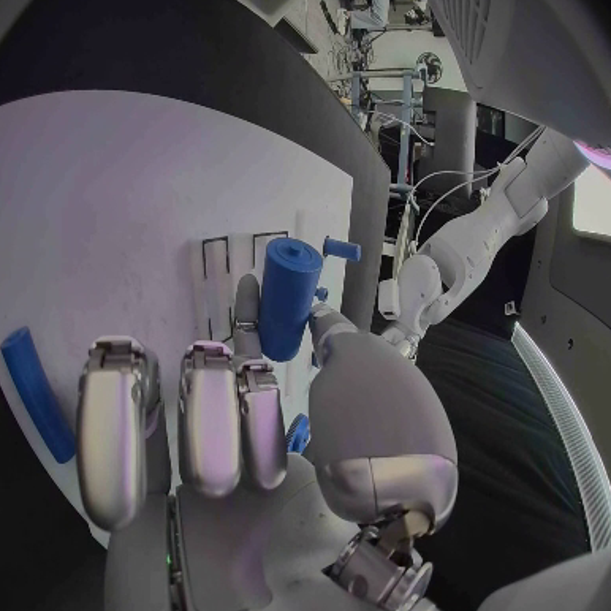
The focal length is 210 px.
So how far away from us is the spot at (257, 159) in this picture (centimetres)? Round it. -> 15 cm
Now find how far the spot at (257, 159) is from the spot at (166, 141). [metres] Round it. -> 0.07 m
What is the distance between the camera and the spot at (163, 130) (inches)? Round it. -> 3 in
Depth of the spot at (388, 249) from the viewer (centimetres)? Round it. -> 154 cm
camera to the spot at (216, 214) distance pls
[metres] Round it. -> 0.12 m
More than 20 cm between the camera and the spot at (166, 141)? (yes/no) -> No
